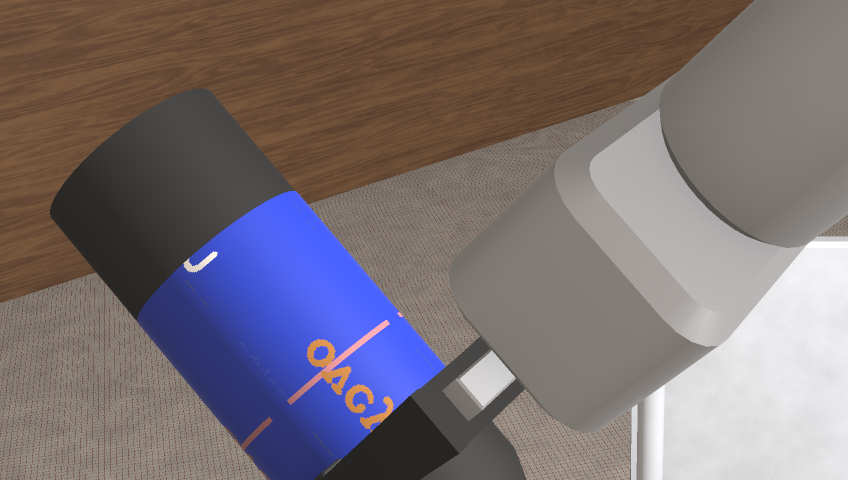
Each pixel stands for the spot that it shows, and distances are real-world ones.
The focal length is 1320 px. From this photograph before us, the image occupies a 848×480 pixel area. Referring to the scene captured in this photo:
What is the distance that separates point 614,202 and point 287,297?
129mm

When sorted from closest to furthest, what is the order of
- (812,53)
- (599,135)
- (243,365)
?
1. (812,53)
2. (599,135)
3. (243,365)

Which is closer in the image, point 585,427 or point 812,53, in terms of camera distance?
point 812,53

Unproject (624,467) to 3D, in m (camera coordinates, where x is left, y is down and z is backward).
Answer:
(-0.374, 0.424, -2.456)

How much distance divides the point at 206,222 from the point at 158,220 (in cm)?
1.3

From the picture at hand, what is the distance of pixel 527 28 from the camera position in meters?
4.092

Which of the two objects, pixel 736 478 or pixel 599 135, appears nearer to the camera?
pixel 599 135

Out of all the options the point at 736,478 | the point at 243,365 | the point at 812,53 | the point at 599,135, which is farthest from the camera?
the point at 736,478

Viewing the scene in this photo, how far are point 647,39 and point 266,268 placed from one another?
422.3 centimetres

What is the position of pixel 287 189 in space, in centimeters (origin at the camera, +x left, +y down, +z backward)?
(3.9, -1.5, -38.0)

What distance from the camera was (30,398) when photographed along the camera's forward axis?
2809 millimetres

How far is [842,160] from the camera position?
253 millimetres

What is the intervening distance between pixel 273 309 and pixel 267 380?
1.9cm

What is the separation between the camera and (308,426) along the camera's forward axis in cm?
35.4

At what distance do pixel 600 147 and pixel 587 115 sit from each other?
4.144 m

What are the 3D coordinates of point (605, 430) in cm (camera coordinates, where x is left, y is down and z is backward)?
(-35.5, 37.3, -257.7)

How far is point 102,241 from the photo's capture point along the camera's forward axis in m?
0.367

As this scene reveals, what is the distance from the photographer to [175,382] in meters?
2.841

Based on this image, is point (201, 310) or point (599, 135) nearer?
point (599, 135)

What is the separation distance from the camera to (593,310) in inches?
10.18

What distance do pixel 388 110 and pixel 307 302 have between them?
3506 mm

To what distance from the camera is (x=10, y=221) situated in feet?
10.526

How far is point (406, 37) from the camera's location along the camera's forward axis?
3.806m
